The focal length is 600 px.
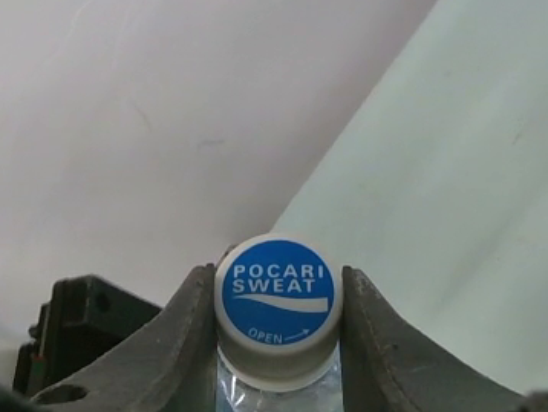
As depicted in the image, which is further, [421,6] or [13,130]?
[421,6]

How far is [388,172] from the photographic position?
0.661m

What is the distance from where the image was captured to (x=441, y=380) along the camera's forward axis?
78mm

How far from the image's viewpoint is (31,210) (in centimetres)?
76.7

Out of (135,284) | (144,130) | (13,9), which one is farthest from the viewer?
(135,284)

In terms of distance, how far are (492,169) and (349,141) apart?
0.233m

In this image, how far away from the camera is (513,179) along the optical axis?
0.518 meters

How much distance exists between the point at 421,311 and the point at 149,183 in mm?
410

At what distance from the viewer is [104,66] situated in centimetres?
70.3

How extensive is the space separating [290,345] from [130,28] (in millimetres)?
636

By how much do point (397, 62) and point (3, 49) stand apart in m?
0.454

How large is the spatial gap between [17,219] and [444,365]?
76.9cm

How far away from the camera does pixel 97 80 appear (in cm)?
70.9

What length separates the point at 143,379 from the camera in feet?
0.264

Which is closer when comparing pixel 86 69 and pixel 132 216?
pixel 86 69

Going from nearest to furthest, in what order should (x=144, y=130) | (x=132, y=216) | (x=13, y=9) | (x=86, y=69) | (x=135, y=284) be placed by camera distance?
1. (x=13, y=9)
2. (x=86, y=69)
3. (x=144, y=130)
4. (x=132, y=216)
5. (x=135, y=284)

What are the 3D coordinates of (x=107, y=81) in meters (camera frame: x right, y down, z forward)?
(-0.196, -0.146, 0.713)

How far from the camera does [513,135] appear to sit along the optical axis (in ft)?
1.763

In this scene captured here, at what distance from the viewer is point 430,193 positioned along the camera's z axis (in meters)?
0.593

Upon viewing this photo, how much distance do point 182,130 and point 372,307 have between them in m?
0.681

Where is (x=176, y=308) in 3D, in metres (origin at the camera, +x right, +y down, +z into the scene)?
(-0.018, 0.019, 0.113)

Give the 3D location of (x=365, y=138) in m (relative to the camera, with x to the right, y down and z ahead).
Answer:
(0.110, -0.081, 0.723)

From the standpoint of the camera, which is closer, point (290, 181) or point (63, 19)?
point (63, 19)
